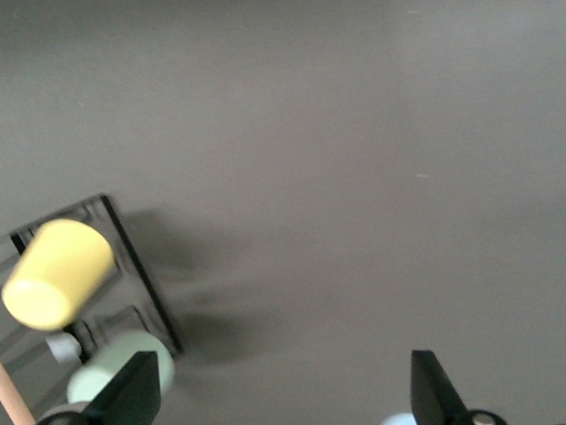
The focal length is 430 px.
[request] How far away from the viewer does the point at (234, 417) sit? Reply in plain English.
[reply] I'd say 58.4 cm.
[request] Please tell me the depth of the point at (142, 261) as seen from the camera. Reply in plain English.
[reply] Estimated at 53.8 cm.
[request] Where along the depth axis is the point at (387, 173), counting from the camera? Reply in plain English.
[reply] Roughly 47.8 cm.
